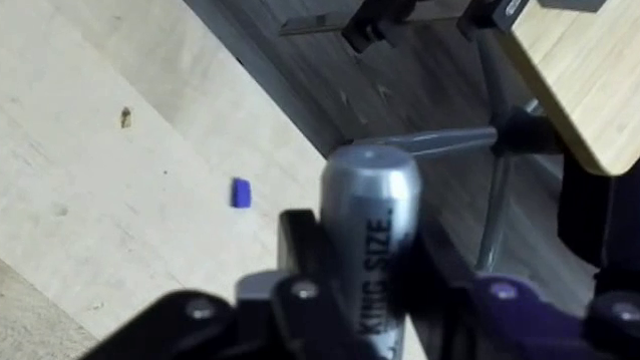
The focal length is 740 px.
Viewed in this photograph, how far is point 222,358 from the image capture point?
0.380 ft

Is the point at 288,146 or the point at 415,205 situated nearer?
the point at 415,205

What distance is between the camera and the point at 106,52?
308mm

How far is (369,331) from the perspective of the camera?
0.538 ft

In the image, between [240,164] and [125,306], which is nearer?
[125,306]

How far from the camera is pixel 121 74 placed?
0.31 metres

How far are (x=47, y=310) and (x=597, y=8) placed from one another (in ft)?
1.38

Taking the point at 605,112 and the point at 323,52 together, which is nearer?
the point at 605,112

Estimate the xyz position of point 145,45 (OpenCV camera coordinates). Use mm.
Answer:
(-76, -59, 316)

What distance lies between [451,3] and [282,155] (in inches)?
8.26

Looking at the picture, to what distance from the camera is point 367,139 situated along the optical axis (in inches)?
58.52

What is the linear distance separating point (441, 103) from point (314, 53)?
31.4cm

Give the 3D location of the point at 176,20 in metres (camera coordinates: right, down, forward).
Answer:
(-0.064, -0.071, 0.322)

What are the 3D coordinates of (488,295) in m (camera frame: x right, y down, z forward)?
(0.029, 0.020, 0.131)

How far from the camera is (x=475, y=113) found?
5.259ft

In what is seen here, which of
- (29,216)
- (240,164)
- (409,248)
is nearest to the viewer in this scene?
(409,248)

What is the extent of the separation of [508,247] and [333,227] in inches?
66.61

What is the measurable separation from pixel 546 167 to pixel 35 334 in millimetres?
1639

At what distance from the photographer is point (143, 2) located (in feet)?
1.03

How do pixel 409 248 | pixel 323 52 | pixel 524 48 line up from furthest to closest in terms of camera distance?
pixel 323 52 → pixel 524 48 → pixel 409 248

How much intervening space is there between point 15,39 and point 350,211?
0.20m

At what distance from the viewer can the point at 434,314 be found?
0.483 feet

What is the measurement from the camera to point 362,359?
102 mm
